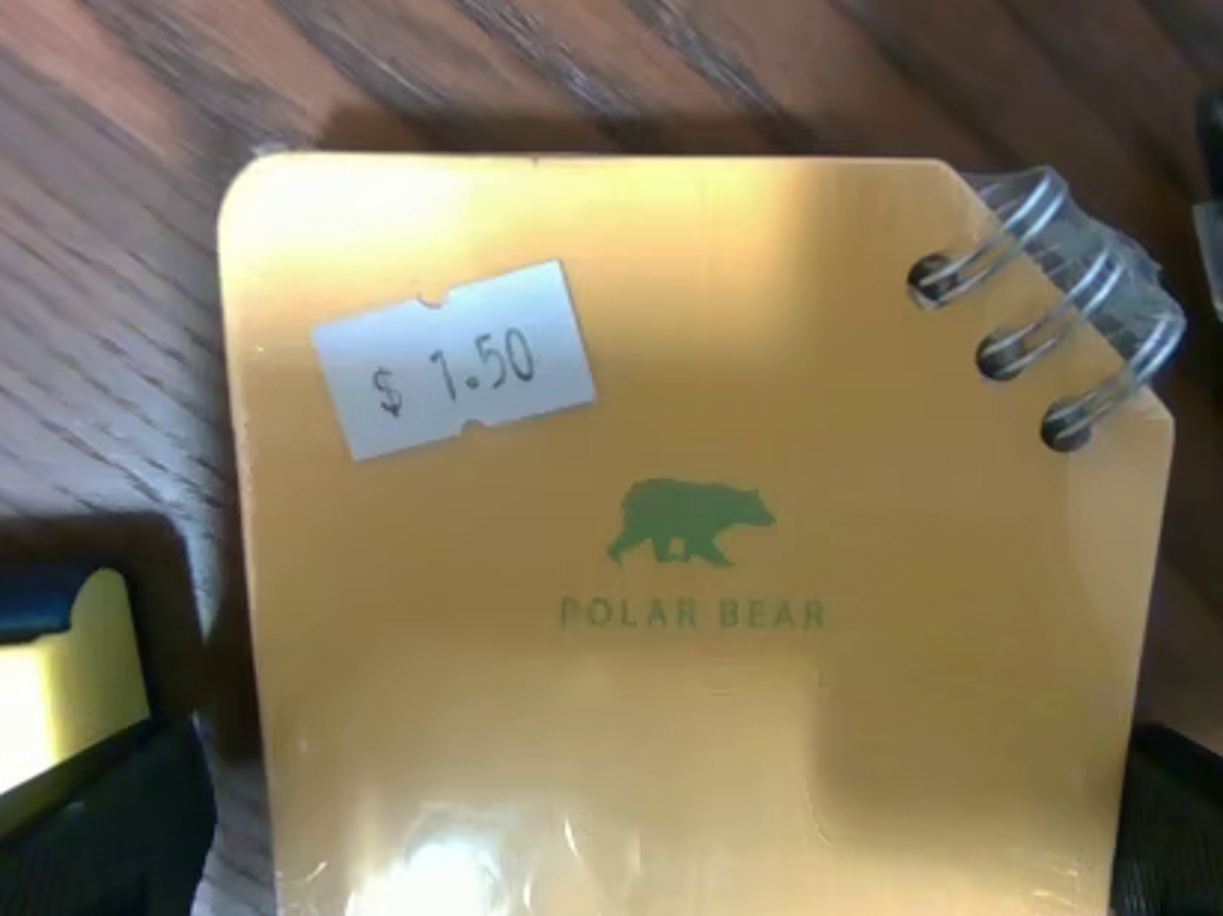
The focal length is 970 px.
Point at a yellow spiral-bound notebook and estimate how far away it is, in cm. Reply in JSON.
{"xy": [703, 581], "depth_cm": 8.4}
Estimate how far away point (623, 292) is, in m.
0.08
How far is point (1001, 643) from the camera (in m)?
0.09
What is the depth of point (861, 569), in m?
0.08
